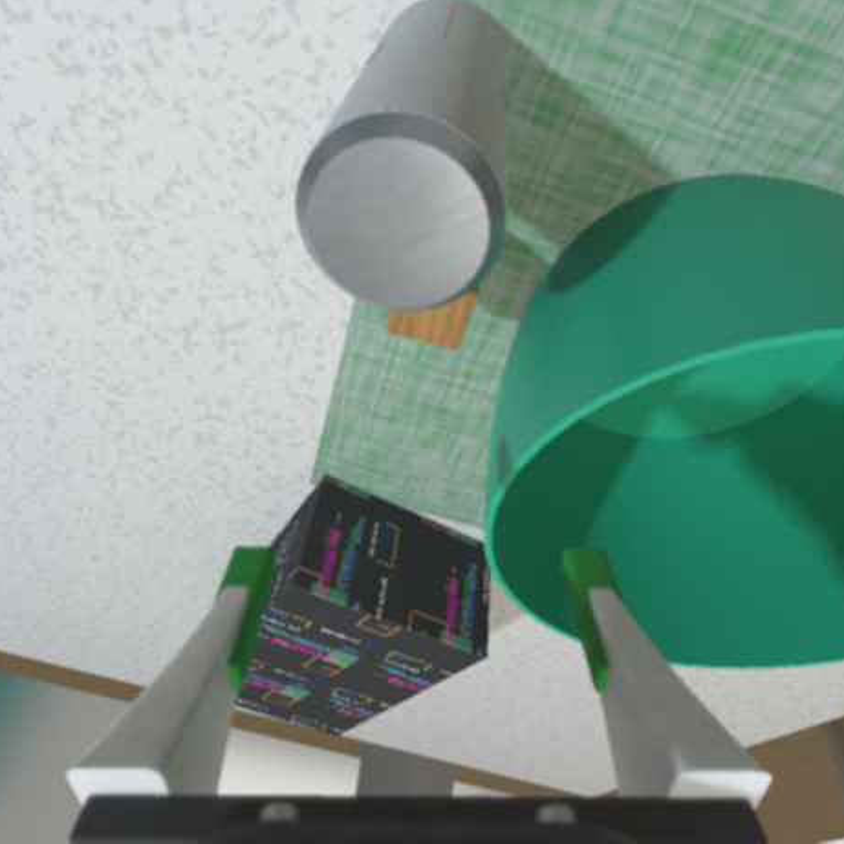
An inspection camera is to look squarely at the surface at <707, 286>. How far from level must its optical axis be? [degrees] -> 2 degrees
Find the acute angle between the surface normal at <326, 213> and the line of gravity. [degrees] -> 0 degrees
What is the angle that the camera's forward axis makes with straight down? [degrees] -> 46 degrees
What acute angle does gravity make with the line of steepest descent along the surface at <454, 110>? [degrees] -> 0 degrees
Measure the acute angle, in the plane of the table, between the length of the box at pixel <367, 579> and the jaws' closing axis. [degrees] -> 60 degrees
